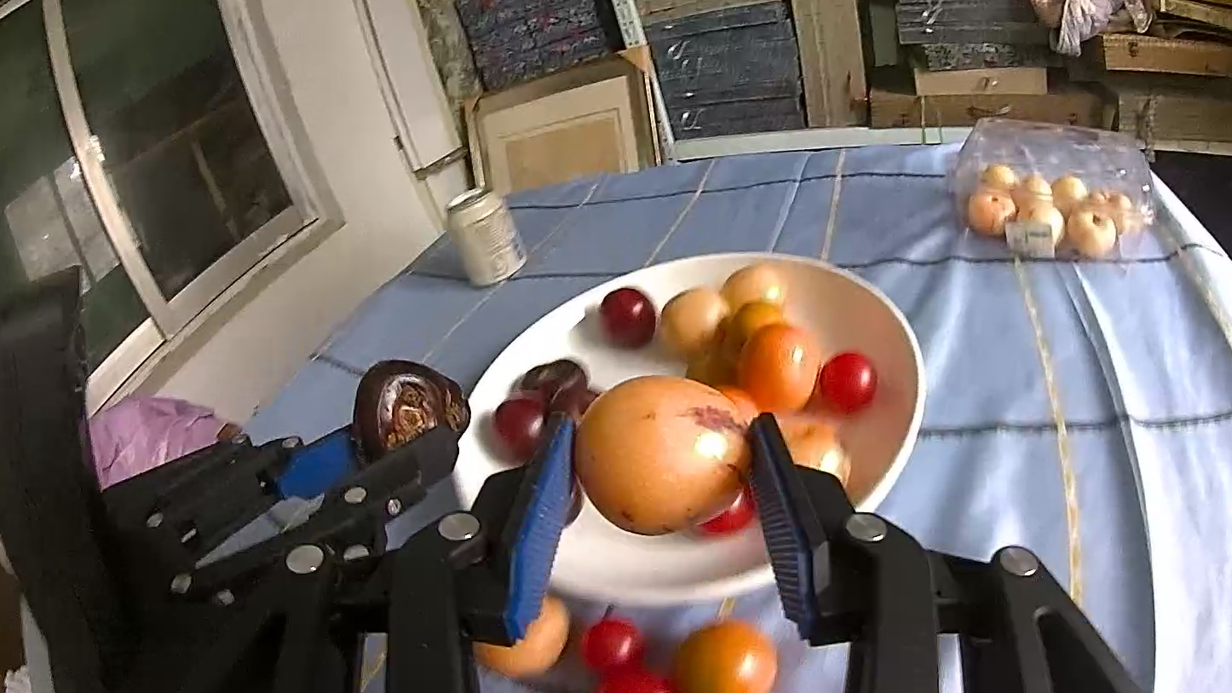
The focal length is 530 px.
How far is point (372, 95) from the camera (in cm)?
129.6
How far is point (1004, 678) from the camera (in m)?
0.044
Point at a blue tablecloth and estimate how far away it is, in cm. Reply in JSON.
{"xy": [1095, 420], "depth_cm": 20.0}
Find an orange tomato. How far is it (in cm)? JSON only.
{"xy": [724, 667], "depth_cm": 14.7}
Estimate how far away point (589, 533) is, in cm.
23.5
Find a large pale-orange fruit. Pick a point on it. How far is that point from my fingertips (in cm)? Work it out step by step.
Where the fingertips would meet: pixel (664, 443), depth ≈ 12.9 cm
Large pale-orange fruit: pixel (660, 454), depth ≈ 10.4 cm
Forward = object depth − fingertip depth = 10.4 − 12.9 = -2.5 cm
Right of the fingertips ≈ -0.1 cm
Down from the fingertips ≈ -0.5 cm
Total distance = √(forward² + right² + down²) = √((-2.5)² + (-0.1)² + (-0.5)²) = 2.6 cm
